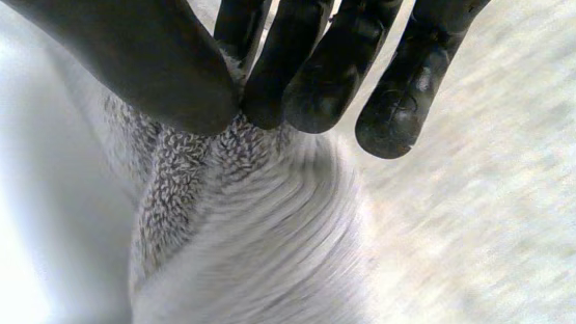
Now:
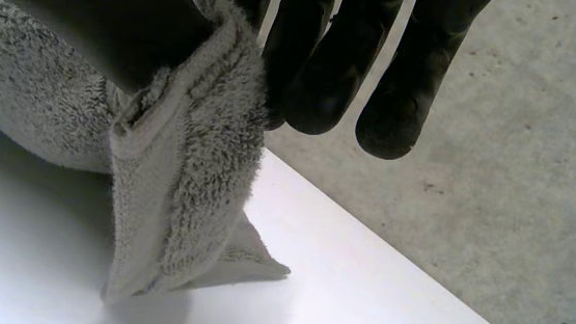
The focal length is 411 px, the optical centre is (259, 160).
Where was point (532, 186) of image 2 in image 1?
out of view
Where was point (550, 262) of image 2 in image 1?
out of view
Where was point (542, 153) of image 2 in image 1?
out of view
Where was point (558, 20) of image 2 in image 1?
out of view
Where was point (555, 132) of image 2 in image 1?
out of view
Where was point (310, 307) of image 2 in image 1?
out of view
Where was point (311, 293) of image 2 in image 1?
out of view
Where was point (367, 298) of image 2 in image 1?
out of view
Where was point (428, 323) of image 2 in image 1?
out of view
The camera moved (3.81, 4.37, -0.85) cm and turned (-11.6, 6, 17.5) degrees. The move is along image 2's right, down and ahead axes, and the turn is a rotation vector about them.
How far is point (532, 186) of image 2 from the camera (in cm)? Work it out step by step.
Match in image 1: out of view, so can't triangulate
Depth ≈ 54.1 cm
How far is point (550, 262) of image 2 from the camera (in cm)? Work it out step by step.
Match in image 1: out of view, so can't triangulate
Depth ≈ 55.0 cm
